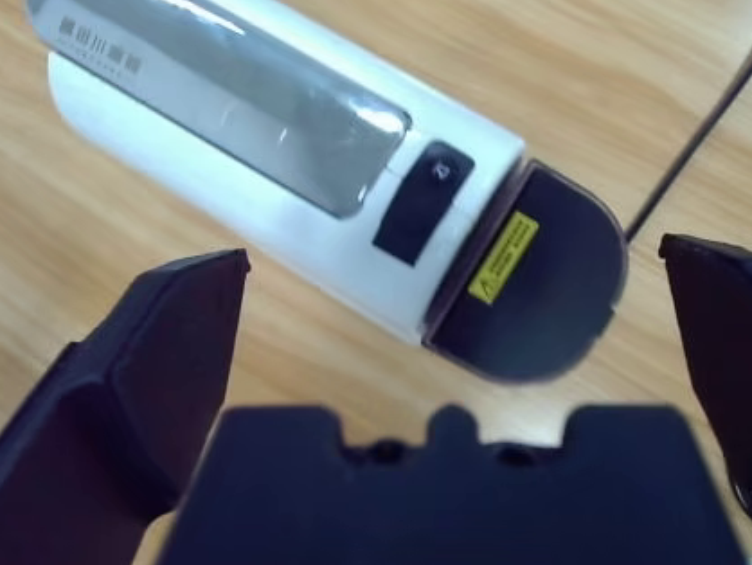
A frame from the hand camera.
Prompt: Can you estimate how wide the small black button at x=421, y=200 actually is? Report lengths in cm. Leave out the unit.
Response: 2.1

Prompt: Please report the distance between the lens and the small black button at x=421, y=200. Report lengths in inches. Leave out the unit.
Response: 8.1

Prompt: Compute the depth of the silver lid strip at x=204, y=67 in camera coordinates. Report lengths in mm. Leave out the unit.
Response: 209

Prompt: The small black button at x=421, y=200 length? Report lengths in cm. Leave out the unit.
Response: 4.8

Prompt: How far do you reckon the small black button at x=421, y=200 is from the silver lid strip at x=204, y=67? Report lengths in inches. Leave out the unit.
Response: 4.0

